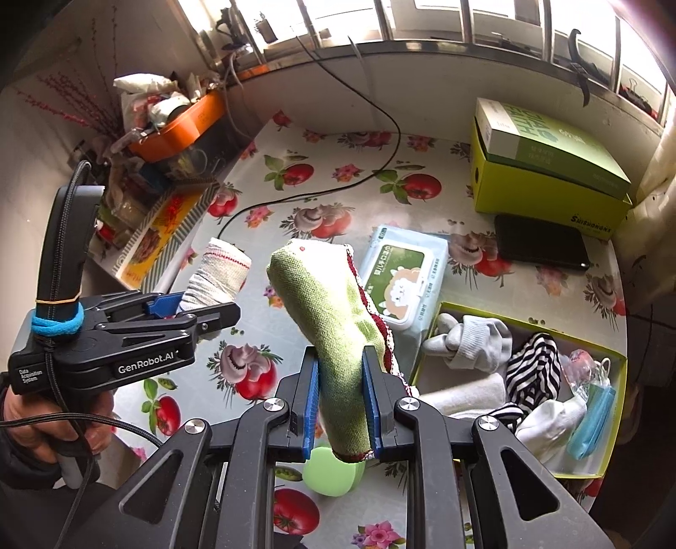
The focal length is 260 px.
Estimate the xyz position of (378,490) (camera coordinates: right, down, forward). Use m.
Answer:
(0.044, 0.219, 0.214)

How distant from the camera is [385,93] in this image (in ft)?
1.276

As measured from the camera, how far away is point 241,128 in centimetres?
55.6

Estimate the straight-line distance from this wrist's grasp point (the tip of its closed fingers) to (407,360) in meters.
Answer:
0.130

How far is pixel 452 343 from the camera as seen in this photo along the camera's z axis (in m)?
0.224

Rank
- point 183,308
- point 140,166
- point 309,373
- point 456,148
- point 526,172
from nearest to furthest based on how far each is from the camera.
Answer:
point 309,373 < point 183,308 < point 526,172 < point 456,148 < point 140,166

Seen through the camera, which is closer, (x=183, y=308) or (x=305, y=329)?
(x=305, y=329)

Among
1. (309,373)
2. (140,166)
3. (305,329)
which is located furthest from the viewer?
(140,166)

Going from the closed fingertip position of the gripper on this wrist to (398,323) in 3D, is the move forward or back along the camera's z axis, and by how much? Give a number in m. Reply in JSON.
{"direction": "forward", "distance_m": 0.103}

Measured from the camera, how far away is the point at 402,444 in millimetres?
63

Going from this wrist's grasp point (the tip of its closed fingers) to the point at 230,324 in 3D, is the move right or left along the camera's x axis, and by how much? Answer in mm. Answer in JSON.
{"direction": "left", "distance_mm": 83}

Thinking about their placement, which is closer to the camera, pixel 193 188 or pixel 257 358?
pixel 257 358

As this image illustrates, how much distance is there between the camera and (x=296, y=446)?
0.206 ft

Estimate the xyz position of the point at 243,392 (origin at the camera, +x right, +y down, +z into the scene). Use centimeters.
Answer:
(-12.4, 13.9, 30.7)

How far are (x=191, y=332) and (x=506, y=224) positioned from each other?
0.394 meters

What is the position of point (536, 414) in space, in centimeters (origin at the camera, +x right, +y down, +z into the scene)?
(20.2, 13.0, 18.2)

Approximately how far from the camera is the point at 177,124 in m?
0.404

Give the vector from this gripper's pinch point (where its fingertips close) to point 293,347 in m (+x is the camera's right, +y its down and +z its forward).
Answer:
(-0.058, 0.041, 0.191)

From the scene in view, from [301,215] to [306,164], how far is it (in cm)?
15.2

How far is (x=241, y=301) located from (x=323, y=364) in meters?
0.301

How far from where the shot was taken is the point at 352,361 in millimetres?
111

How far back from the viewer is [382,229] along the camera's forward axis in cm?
29.9

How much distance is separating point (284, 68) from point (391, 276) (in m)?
0.499

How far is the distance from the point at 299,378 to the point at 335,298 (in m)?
0.042

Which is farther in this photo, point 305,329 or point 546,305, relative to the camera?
point 546,305

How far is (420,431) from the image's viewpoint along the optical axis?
0.205 feet

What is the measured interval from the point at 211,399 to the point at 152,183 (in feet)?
2.072
